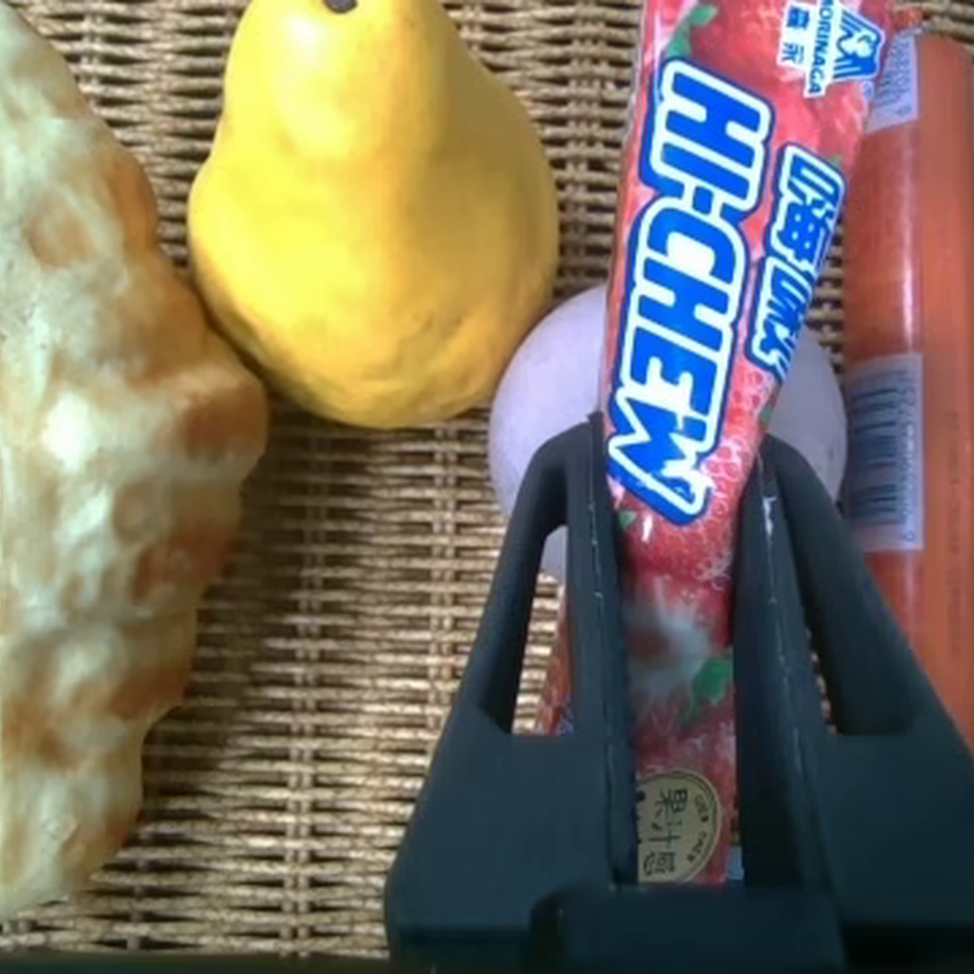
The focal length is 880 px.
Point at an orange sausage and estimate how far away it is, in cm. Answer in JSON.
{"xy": [923, 407], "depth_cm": 17.9}
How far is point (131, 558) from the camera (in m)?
0.135
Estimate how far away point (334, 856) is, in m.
0.188
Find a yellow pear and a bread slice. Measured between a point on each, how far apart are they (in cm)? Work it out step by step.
Yellow pear: pixel (374, 231), depth ≈ 13.6 cm
Bread slice: pixel (36, 464), depth ≈ 12.7 cm
Offset across the image ≈ 5.9 cm
Depth offset = 13.6 - 12.7 = 0.9 cm
Distance = √(offset across the image² + depth offset²) = √(5.9² + 0.9²) = 6.0 cm
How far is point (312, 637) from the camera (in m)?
0.193
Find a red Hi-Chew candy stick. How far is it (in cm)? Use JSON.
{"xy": [691, 323], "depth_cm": 10.2}
